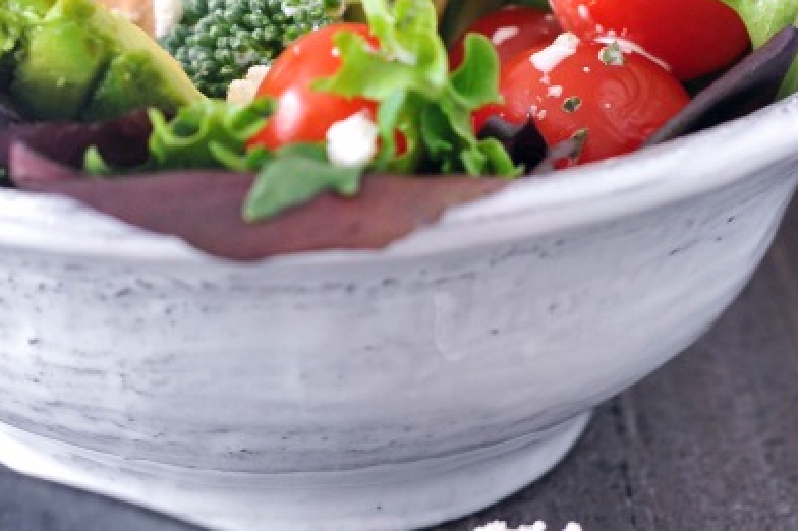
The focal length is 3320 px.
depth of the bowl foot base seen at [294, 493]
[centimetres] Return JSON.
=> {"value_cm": 41.7}
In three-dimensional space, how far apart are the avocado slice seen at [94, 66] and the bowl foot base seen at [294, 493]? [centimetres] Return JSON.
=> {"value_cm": 6.2}
